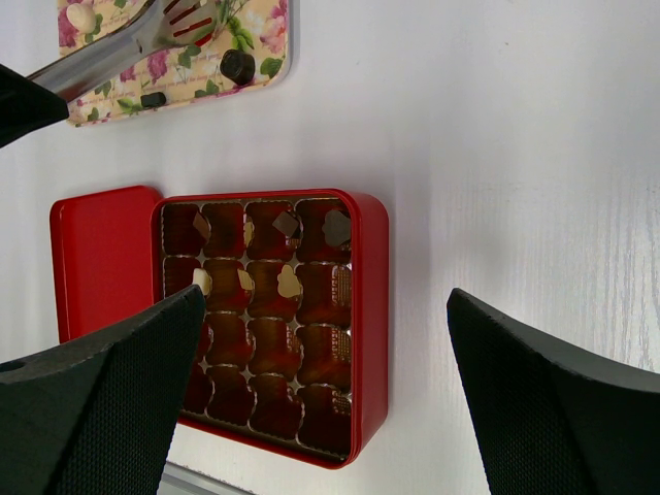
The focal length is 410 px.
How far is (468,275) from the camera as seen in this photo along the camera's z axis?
0.893 ft

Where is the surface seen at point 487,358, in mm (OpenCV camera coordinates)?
(43, 31, 111)

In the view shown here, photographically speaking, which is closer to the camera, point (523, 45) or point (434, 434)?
point (523, 45)

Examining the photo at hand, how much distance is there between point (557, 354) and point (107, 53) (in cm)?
30.7

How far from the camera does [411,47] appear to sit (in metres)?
0.281

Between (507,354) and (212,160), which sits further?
(212,160)

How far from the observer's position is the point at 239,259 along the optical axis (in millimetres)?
301

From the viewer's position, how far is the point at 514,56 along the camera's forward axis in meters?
0.252

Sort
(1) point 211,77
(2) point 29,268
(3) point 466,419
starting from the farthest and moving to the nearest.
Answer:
(2) point 29,268 > (1) point 211,77 > (3) point 466,419

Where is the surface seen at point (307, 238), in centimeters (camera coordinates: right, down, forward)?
(-1.8, -0.6, 30.1)

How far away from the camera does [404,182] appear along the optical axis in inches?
11.34

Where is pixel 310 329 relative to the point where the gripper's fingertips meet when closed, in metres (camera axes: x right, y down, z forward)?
(-0.012, 0.040, 0.136)

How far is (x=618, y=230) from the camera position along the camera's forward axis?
0.233m

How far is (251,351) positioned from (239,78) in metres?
0.226

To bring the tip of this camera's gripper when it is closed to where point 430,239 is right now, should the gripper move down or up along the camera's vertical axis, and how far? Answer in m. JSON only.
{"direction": "up", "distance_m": 0.023}

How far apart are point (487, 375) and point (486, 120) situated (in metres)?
0.200

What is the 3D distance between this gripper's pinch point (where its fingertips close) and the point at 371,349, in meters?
0.133

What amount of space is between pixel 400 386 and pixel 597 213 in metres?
0.174

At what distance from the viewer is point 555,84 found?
0.243 metres

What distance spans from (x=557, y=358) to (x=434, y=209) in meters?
0.205

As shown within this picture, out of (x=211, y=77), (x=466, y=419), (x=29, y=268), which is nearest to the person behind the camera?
(x=466, y=419)

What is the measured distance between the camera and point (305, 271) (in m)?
0.296

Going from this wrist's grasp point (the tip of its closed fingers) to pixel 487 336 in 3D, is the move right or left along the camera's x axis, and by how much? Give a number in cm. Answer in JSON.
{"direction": "right", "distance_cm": 4.6}

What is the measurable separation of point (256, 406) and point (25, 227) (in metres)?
0.426

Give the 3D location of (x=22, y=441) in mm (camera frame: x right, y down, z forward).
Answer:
(-49, 31, 64)

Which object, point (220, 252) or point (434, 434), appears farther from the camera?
point (220, 252)

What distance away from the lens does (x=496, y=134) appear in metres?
0.259
